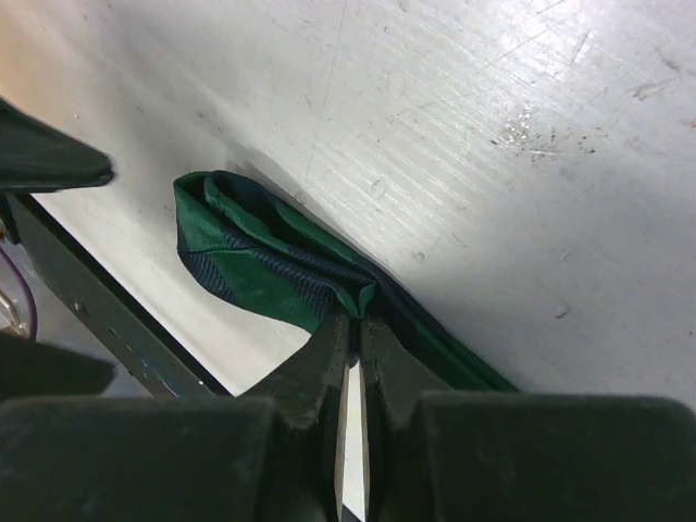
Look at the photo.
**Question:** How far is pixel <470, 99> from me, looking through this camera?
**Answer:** 9.4 cm

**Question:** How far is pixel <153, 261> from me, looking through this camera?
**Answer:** 25.8 cm

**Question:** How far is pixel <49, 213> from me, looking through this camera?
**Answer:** 36.7 cm

